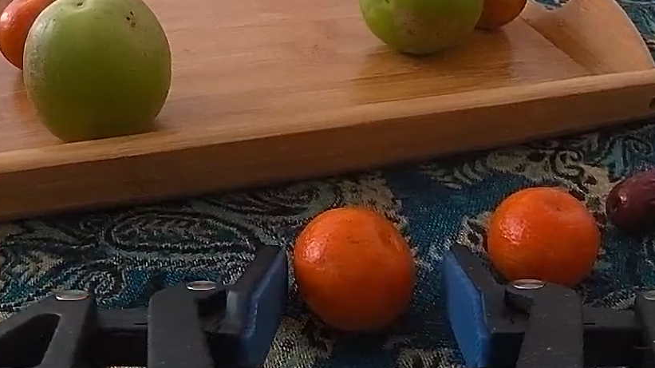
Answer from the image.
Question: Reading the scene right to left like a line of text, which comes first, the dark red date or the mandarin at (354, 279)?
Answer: The dark red date

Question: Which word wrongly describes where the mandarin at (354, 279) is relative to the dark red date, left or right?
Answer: Right

